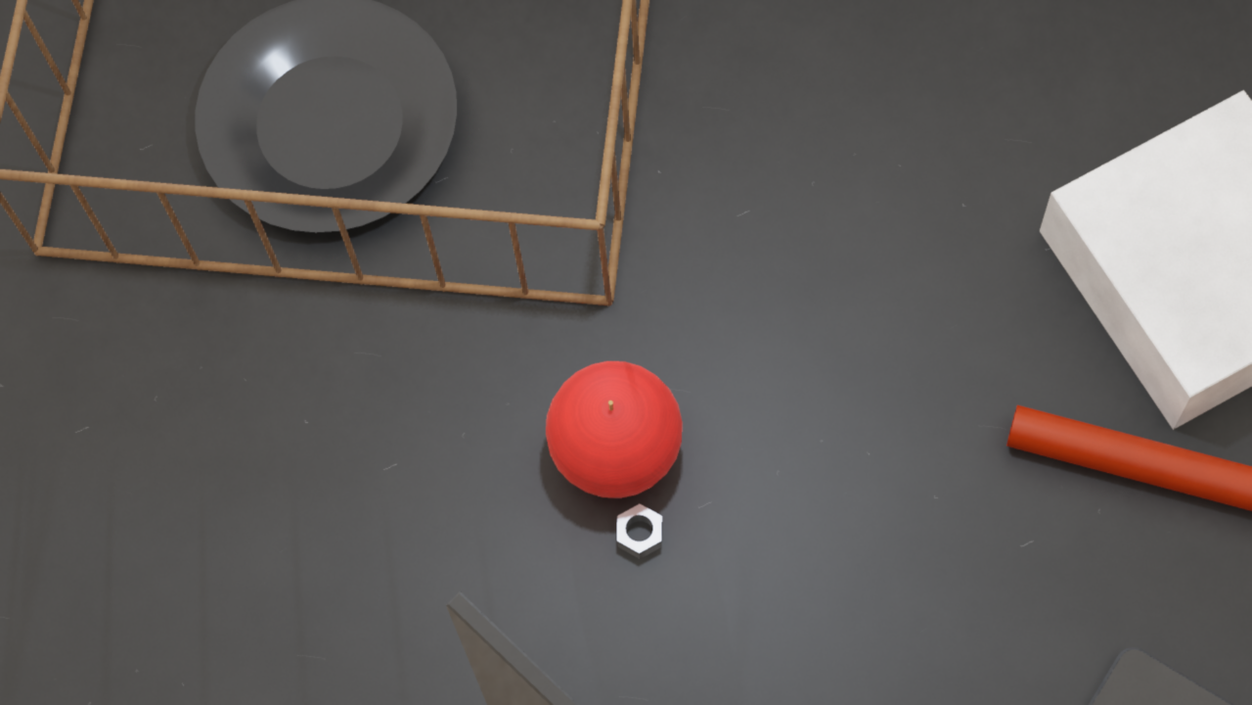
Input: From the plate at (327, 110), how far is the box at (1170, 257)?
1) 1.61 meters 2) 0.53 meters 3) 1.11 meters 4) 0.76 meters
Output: 2) 0.53 meters
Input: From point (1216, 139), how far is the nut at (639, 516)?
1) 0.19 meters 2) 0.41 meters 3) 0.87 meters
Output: 2) 0.41 meters
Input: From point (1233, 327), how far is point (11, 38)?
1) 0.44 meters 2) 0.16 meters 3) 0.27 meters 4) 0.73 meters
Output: 4) 0.73 meters
